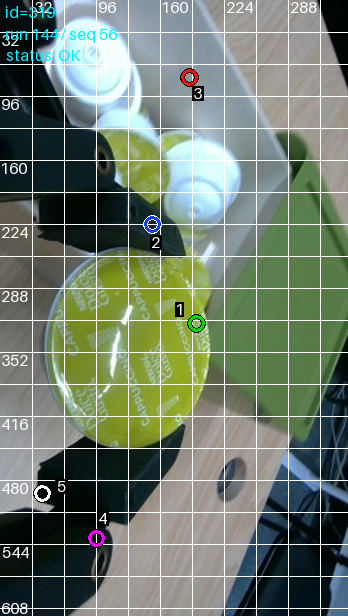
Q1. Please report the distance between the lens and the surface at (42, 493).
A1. 7.3 cm.

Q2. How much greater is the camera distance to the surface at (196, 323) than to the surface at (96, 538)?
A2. 2.4 cm.

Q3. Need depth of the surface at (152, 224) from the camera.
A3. 7.7 cm.

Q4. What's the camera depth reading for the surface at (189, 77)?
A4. 17.6 cm.

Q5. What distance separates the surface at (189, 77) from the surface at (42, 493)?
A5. 20.5 cm.

